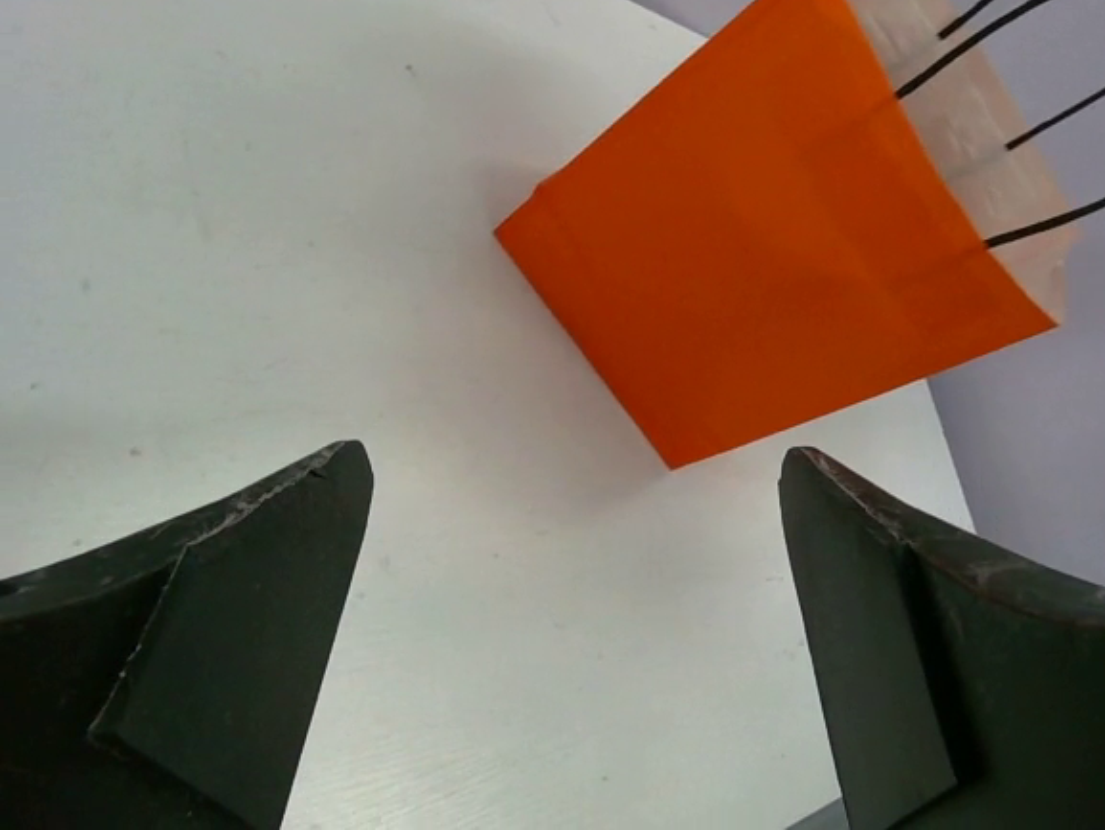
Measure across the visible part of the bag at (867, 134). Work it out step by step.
Real span ≈ 20.0 cm
Edges: (752, 3), (1041, 331)
Span in the image = √((1041 − 752)² + (331 − 3)²) = 437 px
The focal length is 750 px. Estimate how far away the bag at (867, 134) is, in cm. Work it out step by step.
Depth = focal length × real span ÷ span in the image = 750 × 20.0 ÷ 437 = 34.3 cm
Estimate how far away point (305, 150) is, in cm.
43.6
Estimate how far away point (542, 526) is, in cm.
45.2
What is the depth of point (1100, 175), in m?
0.757
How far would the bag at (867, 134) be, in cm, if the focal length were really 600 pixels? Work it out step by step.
Depth = focal length × real span ÷ span in the image = 600 × 20.0 ÷ 437 = 27.5 cm
